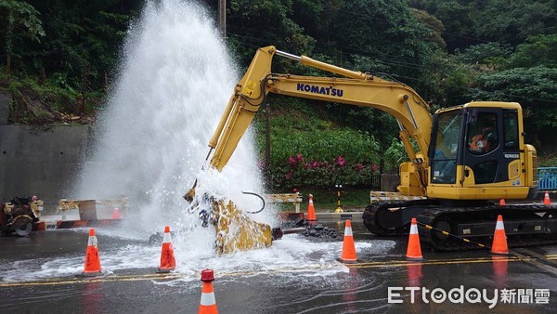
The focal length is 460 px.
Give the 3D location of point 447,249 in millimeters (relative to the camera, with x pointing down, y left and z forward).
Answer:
(1772, -3251, 8883)

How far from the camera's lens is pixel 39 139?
17.3 meters

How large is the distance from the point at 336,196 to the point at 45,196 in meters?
10.9

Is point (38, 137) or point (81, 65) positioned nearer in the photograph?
point (38, 137)

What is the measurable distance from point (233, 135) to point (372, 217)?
13.4 ft

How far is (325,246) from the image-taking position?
934cm

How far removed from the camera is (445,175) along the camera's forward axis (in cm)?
950

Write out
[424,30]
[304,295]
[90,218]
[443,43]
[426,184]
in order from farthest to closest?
[443,43], [424,30], [90,218], [426,184], [304,295]

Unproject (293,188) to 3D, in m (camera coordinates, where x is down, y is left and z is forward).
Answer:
(1.23, -0.61, 18.34)

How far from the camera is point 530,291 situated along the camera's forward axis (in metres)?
6.23

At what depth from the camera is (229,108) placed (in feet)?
28.5

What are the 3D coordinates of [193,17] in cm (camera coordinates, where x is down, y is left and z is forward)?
(-402, 245, 1333)

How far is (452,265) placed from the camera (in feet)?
25.7

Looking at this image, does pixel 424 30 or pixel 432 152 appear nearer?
pixel 432 152

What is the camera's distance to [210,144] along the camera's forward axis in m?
8.52

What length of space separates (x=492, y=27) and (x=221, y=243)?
44.0 meters

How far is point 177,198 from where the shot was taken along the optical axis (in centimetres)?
1332

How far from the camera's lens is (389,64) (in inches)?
1179

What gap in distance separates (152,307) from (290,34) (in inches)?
941

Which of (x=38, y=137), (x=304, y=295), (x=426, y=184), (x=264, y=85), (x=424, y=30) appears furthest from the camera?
(x=424, y=30)

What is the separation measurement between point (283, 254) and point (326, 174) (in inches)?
390

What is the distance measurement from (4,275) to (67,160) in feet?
35.8
